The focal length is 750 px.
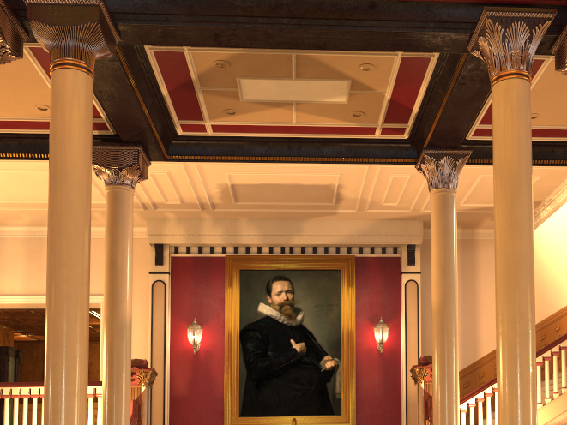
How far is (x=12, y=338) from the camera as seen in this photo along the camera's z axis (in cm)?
1787

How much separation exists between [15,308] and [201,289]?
3.85 metres

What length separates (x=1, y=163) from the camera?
12.1 metres

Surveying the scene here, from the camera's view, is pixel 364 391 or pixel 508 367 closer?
pixel 508 367

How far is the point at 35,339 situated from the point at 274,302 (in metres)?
8.08

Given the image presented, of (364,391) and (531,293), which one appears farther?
(364,391)

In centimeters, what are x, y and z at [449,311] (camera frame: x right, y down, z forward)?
(216, 125, 963)

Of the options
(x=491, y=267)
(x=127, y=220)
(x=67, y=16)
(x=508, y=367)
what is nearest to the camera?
(x=508, y=367)

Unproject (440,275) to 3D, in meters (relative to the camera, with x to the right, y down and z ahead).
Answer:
(2.06, 0.80, 9.79)

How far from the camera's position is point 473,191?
13.1 metres

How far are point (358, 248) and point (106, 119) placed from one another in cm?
630

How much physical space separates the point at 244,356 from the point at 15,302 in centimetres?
452

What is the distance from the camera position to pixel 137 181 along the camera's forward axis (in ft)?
34.1

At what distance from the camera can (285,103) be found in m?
9.72

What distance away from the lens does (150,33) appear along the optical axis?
25.2 ft

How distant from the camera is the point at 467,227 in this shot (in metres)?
15.1

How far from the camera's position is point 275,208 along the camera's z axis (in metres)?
14.1

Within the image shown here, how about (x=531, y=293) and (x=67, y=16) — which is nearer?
(x=531, y=293)

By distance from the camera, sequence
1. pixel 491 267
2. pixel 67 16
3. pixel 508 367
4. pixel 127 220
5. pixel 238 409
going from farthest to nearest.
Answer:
1. pixel 491 267
2. pixel 238 409
3. pixel 127 220
4. pixel 67 16
5. pixel 508 367

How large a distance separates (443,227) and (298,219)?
16.8 ft

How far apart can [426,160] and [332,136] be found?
4.39 feet

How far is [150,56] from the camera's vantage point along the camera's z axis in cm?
866

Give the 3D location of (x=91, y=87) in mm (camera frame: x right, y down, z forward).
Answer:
(-1694, -1042, 7215)
